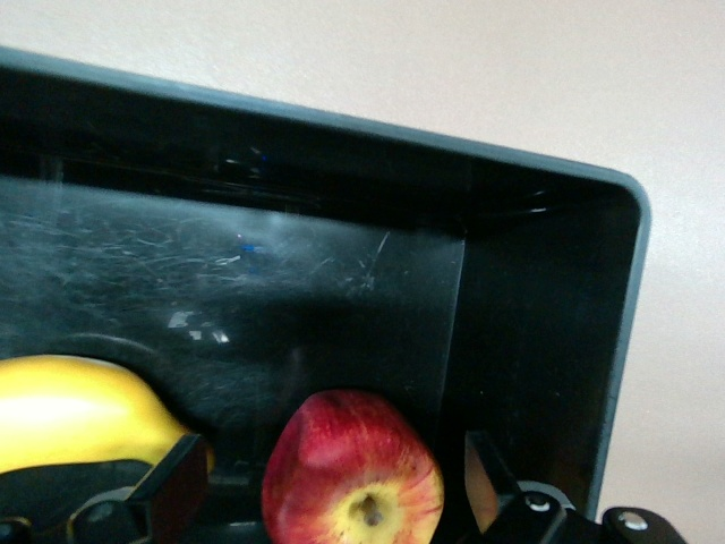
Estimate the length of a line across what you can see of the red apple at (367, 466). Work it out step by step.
Physical size ≈ 6.9 cm
Opposite edges: (266, 466), (437, 466)
Size in the image = 437 − 266 = 171 px
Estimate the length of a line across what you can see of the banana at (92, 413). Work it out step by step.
Physical size ≈ 3.9 cm
Opposite edges: (89, 359), (95, 462)
Size in the image = √((95 − 89)² + (462 − 359)²) = 103 px
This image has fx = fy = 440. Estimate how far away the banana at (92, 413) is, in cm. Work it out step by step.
Distance from the camera = focal length × physical size / size in the image = 440 × 3.9 / 103 = 16.7 cm
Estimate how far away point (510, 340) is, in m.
0.178
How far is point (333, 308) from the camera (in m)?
0.209
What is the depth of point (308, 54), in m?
0.195
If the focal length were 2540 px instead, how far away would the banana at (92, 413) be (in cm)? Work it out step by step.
Distance from the camera = focal length × physical size / size in the image = 2540 × 3.9 / 103 = 96.2 cm
